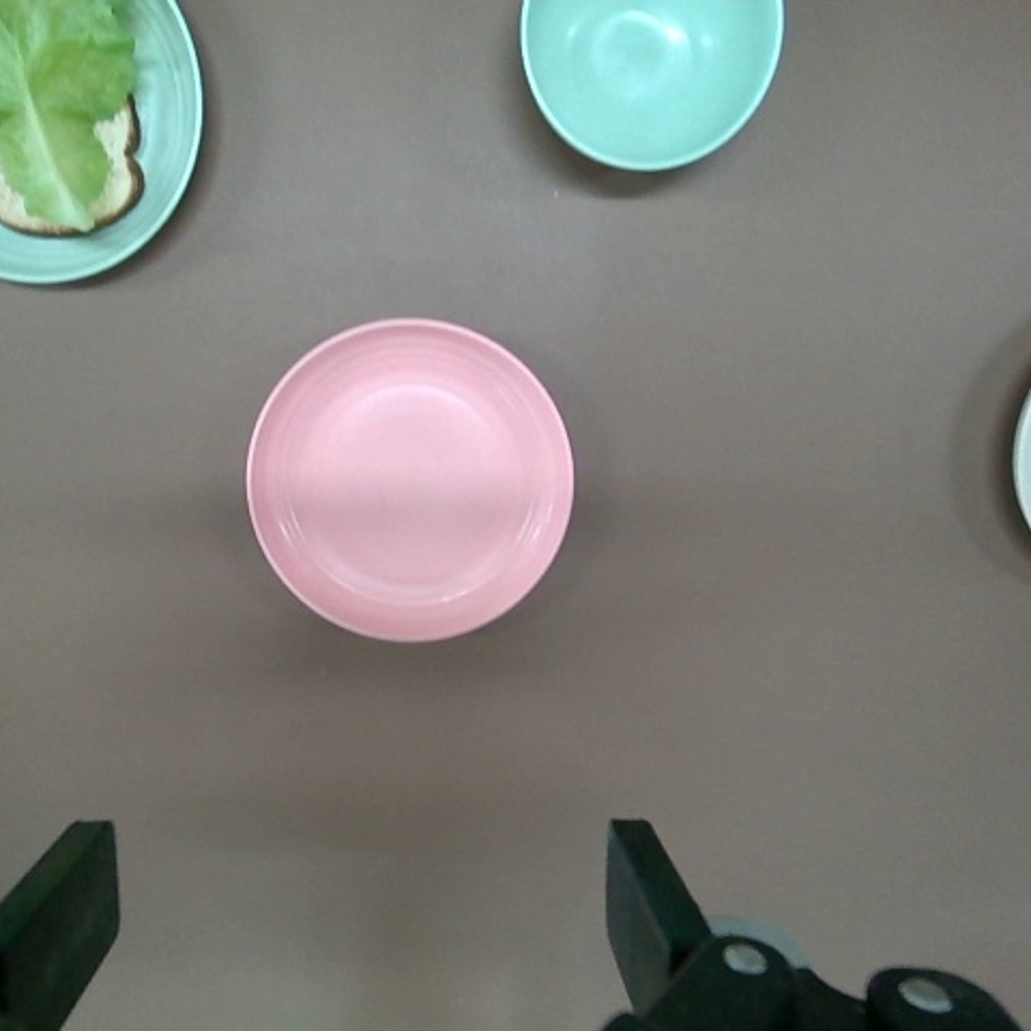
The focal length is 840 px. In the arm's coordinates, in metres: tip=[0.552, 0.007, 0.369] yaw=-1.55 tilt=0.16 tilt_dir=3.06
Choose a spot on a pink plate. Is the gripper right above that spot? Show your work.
Pink plate: pixel (407, 456)
Spot straight below the gripper: (409, 476)
Offset right in the picture ≈ -0.002 m
Offset up in the picture ≈ 0.013 m
Picture right, in the arm's axes = (cos(yaw), sin(yaw)) = (cos(-1.55), sin(-1.55)) = (0.021, -1.000)
Picture up, in the arm's axes = (-sin(yaw), cos(yaw)) = (1.000, 0.021)
Move = offset right · picture right + offset up · picture up = -0.002 · (0.021, -1.000) + 0.013 · (1.000, 0.021) = (0.013, 0.002) m
Goal = tip + move = (0.552, 0.007) + (0.013, 0.002) = (0.565, 0.009) m
Length of the move = √(0.013² + 0.002²) = 0.013 m
Lined up (within 0.02 m)? 0.013 < 0.02, so yes
